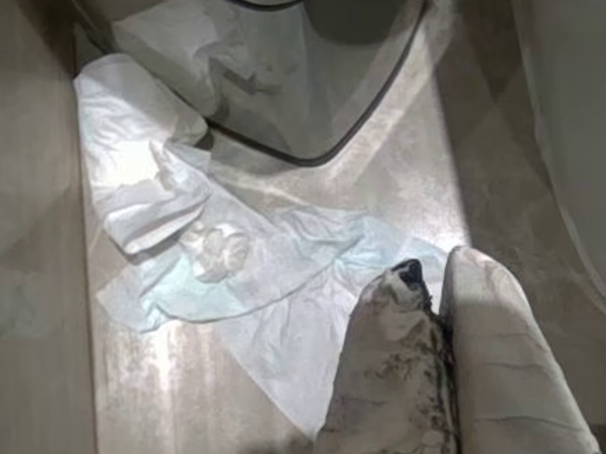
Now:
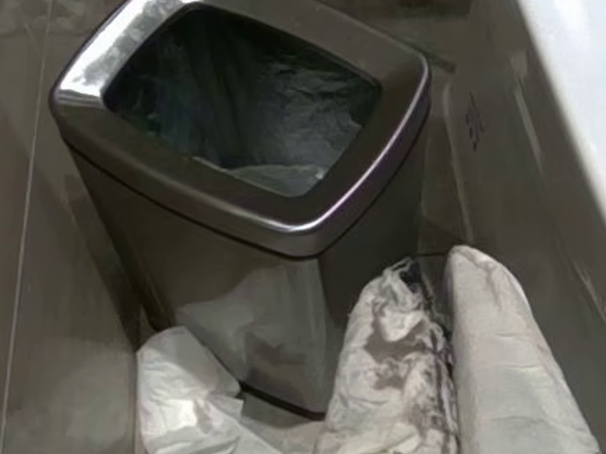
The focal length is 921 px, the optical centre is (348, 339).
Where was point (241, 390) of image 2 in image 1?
[208, 130]
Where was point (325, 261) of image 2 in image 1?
[310, 1]
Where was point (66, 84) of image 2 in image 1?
out of view
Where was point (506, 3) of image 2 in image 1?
out of view
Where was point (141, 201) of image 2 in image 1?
out of view
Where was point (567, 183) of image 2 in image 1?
out of view
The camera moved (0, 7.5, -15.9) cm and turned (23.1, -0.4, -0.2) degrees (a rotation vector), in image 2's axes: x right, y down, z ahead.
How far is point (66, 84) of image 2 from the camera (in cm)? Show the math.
Match in image 1: out of view, so can't triangulate
Depth by eye ≈ 61.4 cm
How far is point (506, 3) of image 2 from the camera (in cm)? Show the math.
Match in image 1: out of view, so can't triangulate
Depth by eye ≈ 48.5 cm
